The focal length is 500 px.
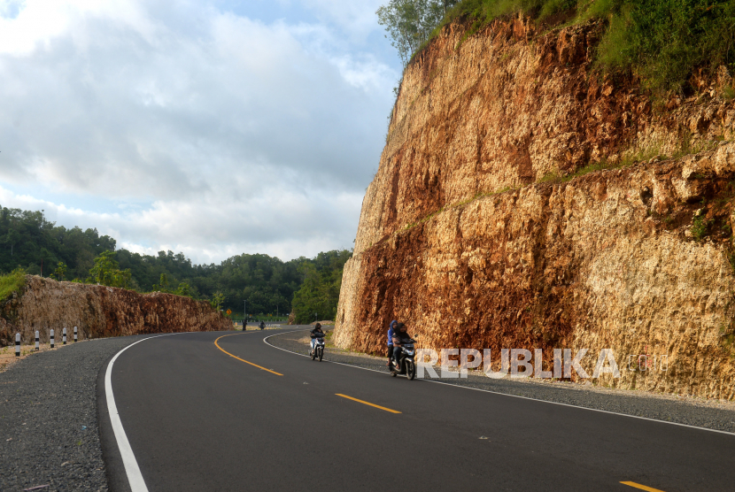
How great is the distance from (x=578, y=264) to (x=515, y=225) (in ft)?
10.6

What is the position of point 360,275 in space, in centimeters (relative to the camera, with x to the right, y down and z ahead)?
(-42, 190, 3180)

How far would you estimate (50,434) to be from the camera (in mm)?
7035

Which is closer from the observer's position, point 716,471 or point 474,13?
point 716,471

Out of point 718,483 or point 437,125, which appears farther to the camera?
point 437,125

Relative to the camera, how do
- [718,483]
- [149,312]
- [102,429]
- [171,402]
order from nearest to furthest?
1. [718,483]
2. [102,429]
3. [171,402]
4. [149,312]

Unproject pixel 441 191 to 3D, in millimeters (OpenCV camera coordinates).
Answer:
(4126, -3039, 27750)

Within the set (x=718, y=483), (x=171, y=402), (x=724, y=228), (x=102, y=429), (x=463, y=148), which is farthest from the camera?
(x=463, y=148)

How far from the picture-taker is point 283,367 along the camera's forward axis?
16906 millimetres

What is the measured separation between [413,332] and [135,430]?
1725 cm

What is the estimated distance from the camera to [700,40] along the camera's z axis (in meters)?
15.7

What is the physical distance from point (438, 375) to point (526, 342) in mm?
3440

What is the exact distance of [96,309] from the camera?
39156 millimetres

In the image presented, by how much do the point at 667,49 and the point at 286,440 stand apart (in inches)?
678

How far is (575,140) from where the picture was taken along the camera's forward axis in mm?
19125

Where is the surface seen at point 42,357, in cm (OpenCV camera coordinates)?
(-1249, 426, 1908)

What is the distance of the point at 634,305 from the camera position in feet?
46.2

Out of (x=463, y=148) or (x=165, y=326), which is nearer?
(x=463, y=148)

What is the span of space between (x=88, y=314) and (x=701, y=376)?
3911 cm

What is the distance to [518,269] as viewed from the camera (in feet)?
59.7

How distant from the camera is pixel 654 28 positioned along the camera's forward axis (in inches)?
670

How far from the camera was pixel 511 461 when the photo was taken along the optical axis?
5.85m

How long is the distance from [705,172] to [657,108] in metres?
4.17
